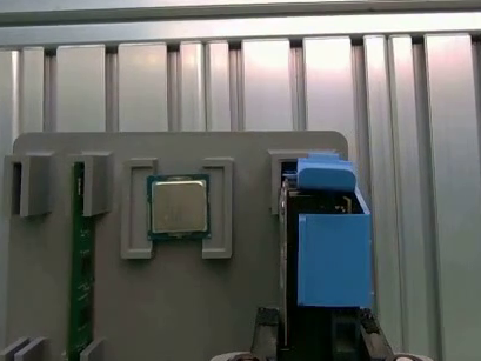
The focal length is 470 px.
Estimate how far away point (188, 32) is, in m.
0.297
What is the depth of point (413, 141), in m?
0.298
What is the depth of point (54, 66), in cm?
29.7
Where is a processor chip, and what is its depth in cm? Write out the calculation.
Pixel: (178, 199)
Endpoints: (177, 177), (179, 237)
Apparent size = sqrt((179 - 177)**2 + (237 - 177)**2) = 60 px
Physical size ~ 3.5 cm
Depth = focal length * physical size / apparent size = 470 * 3.5 / 60 = 27.4 cm
